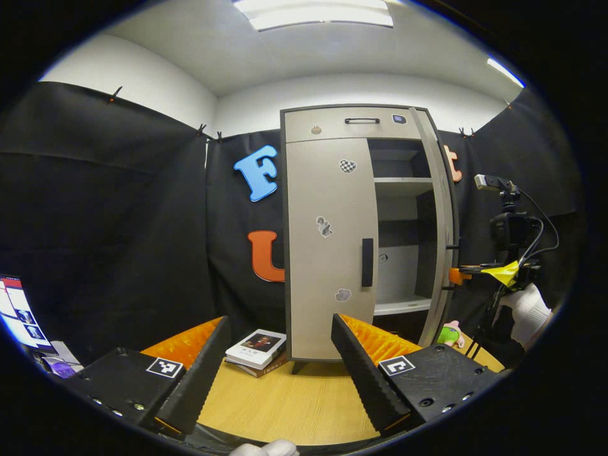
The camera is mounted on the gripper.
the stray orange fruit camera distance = Stray orange fruit not found
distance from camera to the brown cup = Not visible
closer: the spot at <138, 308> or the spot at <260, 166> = The spot at <138, 308>
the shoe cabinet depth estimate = 22 in
